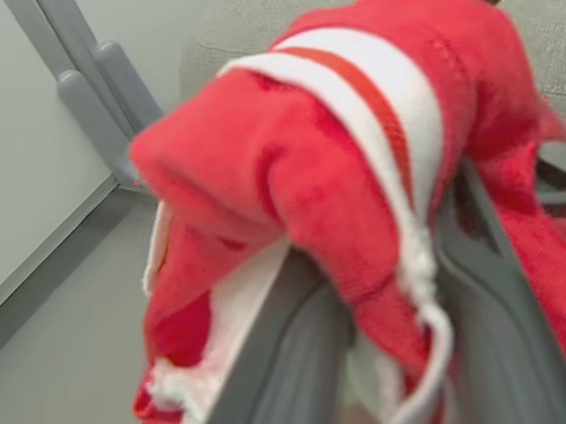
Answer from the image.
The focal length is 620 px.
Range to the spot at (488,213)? Somewhere near 82 mm.
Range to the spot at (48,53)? Somewhere near 792 mm.
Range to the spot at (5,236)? Somewhere near 802 mm.
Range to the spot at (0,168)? Somewhere near 778 mm.
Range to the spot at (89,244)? Somewhere near 927 mm.
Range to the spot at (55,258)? Somewhere near 927 mm.
